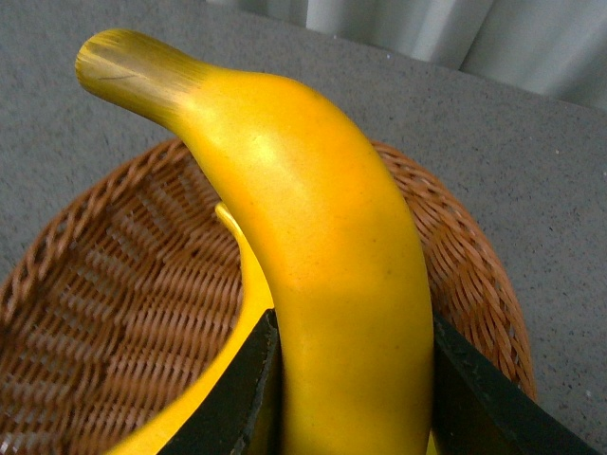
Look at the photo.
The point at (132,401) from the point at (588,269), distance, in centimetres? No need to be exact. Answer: 32 cm
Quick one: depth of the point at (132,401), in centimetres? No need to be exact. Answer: 21 cm
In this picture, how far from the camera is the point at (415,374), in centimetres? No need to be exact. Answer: 8 cm
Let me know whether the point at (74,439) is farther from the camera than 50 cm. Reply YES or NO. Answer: NO
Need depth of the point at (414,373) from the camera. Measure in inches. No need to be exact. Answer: 3 in
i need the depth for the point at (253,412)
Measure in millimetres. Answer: 64 mm
